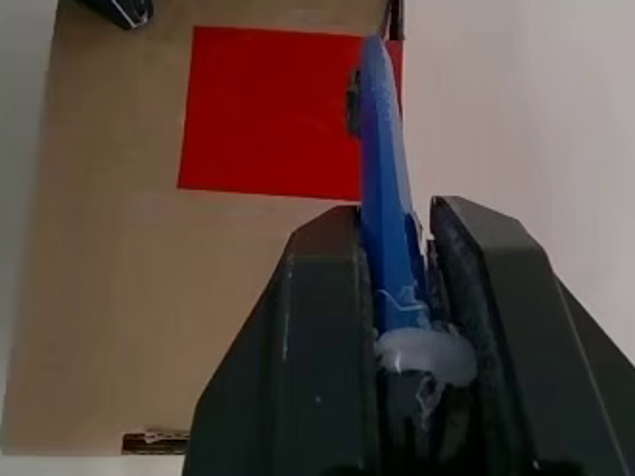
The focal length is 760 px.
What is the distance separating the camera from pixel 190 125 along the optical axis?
17.0 cm

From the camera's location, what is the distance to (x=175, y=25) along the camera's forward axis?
6.93 inches

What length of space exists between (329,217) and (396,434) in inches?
1.14

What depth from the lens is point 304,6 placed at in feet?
0.58

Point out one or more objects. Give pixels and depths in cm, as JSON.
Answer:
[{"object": "blue cutter", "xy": [382, 154], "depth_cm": 9.3}]

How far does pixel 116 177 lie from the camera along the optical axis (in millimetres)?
167

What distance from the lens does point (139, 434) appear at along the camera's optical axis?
0.497 feet

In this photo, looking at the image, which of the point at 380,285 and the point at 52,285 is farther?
the point at 52,285

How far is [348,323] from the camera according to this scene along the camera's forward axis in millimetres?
67

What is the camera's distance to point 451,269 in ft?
0.26

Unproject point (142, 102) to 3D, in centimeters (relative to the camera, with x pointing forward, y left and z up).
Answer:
(17.2, 4.0, 3.1)

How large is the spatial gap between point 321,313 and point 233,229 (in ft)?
0.32

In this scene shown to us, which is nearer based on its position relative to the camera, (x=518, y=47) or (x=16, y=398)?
(x=16, y=398)

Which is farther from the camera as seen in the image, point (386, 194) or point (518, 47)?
point (518, 47)

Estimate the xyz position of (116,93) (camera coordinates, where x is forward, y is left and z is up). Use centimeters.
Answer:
(17.3, 4.6, 3.3)

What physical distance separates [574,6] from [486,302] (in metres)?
0.22

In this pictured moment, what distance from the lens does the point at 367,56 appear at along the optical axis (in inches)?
4.60

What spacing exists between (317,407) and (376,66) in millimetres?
65
